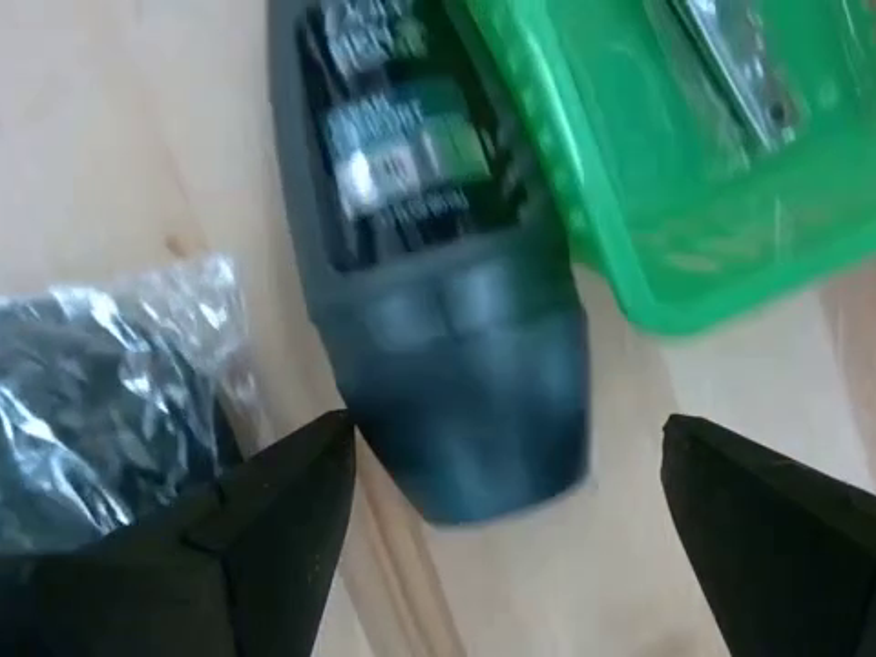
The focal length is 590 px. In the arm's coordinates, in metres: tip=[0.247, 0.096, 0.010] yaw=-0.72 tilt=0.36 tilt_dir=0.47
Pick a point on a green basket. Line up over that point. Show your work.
Green basket: pixel (727, 218)
Where the gripper would land: (510, 430)
Error right in the picture ≈ 0.044 m
Error up in the picture ≈ 0.041 m
Picture right, in the arm's axes = (cos(yaw), sin(yaw)) = (cos(-0.72), sin(-0.72)) = (0.752, -0.659)
Picture up, in the arm's axes = (-sin(yaw), cos(yaw)) = (0.659, 0.752)
Move = error right · picture right + error up · picture up = 0.044 · (0.752, -0.659) + 0.041 · (0.659, 0.752) = (0.060, 0.002) m
Goal = tip + move = (0.247, 0.096) + (0.060, 0.002) = (0.307, 0.098) m
Distance to move = √(0.060² + 0.002²) = 0.060 m
Lined up already (within 0.02 m)? 0.060 ≥ 0.02, so no
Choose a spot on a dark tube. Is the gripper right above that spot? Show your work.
Dark tube: pixel (444, 365)
Where the gripper would land: (510, 430)
Error right in the picture ≈ -0.015 m
Error up in the picture ≈ 0.014 m
Picture right, in the arm's axes = (cos(yaw), sin(yaw)) = (cos(-0.72), sin(-0.72)) = (0.752, -0.659)
Picture up, in the arm's axes = (-sin(yaw), cos(yaw)) = (0.659, 0.752)
Move = error right · picture right + error up · picture up = -0.015 · (0.752, -0.659) + 0.014 · (0.659, 0.752) = (-0.002, 0.020) m
Goal = tip + move = (0.247, 0.096) + (-0.002, 0.020) = (0.245, 0.116) m
Distance to move = √((-0.002)² + 0.020²) = 0.02010 m
Lined up (within 0.02 m)? 0.02010 ≥ 0.02, so no
